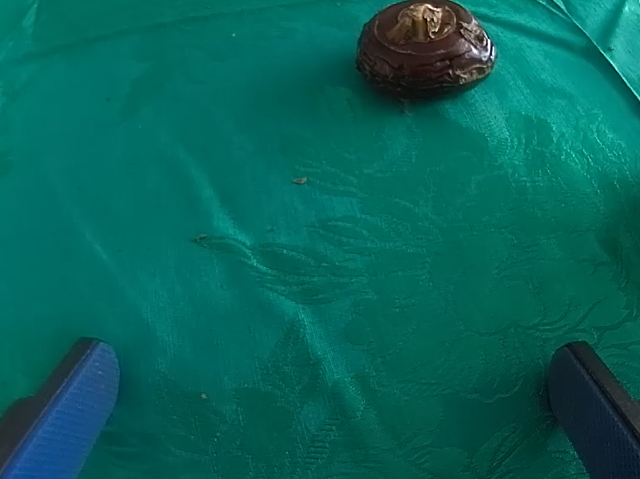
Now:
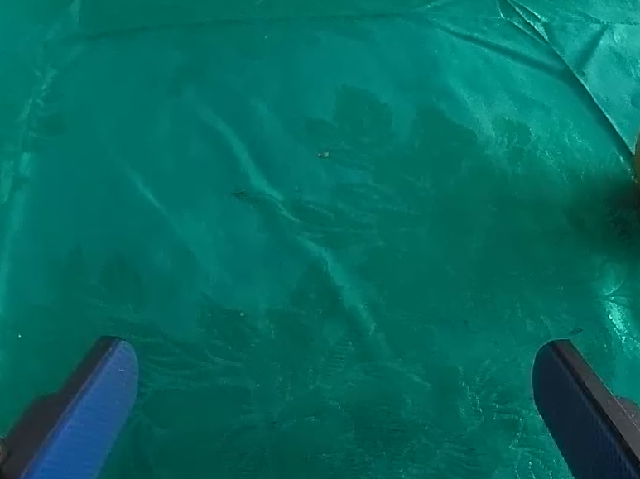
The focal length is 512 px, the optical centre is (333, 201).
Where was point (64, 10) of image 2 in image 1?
[18, 24]
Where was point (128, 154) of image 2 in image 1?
[77, 196]
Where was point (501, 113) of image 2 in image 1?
[516, 107]
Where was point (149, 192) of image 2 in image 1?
[99, 244]
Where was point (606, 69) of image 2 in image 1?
[634, 42]
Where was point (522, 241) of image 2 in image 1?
[547, 277]
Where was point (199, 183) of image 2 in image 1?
[154, 229]
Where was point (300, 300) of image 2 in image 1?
[274, 376]
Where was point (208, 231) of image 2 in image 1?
[164, 291]
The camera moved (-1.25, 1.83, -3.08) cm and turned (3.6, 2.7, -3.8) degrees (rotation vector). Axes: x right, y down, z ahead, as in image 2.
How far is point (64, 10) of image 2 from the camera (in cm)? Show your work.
In image 1: (18, 24)
Lens distortion: too large to triangulate
Estimated depth ≈ 22.7 cm
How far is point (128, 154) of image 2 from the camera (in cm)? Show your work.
In image 1: (77, 196)
Lens distortion: too large to triangulate
Estimated depth ≈ 16.7 cm
